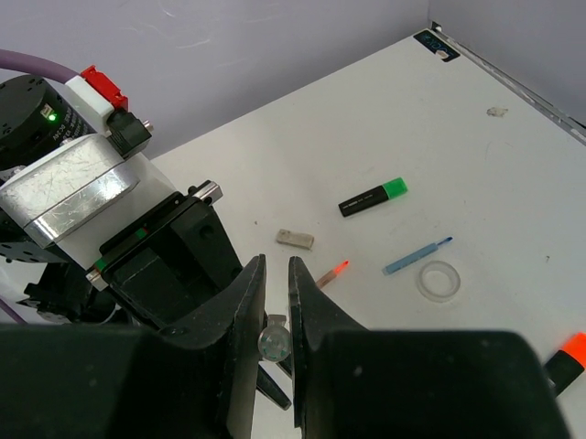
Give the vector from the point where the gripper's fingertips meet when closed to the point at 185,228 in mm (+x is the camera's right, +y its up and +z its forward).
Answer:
(-47, 15, 28)

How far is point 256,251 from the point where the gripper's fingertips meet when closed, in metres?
0.408

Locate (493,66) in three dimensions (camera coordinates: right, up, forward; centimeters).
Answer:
(36.8, 29.2, 65.3)

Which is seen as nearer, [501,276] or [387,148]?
[501,276]

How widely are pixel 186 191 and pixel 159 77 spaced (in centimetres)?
21.1

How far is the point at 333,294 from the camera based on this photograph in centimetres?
49.4

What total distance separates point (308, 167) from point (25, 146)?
0.467m

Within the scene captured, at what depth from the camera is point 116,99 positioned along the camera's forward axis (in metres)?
0.140

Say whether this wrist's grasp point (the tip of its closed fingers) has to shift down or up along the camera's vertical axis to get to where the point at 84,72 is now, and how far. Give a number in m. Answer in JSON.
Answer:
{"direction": "up", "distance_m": 0.077}

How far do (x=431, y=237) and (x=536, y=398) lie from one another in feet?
1.659

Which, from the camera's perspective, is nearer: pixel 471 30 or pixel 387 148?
pixel 387 148

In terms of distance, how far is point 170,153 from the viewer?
2.319 ft

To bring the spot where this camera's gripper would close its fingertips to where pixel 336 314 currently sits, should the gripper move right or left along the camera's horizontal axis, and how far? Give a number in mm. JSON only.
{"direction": "right", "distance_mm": 17}

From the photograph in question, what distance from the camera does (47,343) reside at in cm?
3.3

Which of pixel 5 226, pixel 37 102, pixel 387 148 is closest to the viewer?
pixel 37 102

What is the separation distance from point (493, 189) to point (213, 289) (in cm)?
47.5

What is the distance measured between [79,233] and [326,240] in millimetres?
403

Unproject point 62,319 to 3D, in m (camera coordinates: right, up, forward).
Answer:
(-0.294, -0.121, 0.453)

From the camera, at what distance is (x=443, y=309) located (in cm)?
45.4

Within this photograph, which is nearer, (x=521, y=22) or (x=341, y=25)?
(x=521, y=22)

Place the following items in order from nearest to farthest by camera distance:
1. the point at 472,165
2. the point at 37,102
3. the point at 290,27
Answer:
1. the point at 37,102
2. the point at 472,165
3. the point at 290,27

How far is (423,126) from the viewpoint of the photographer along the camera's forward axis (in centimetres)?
60.7

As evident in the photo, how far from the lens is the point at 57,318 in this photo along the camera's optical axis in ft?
1.476

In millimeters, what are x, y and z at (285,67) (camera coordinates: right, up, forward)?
(-16, 320, 724)

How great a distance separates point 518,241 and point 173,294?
46.8 centimetres

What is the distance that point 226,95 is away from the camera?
72.0 cm

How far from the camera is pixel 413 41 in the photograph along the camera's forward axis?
72.2cm
